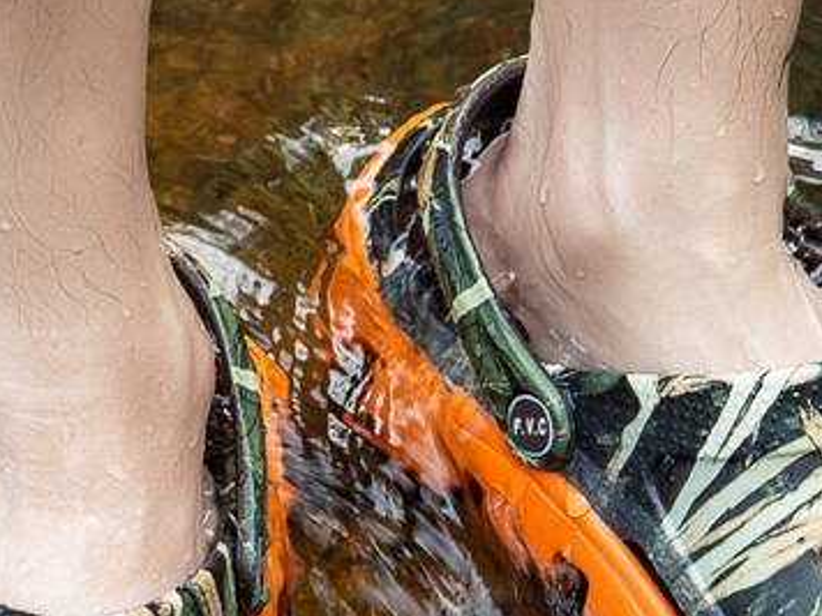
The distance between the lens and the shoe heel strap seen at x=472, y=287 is 68.0 cm.
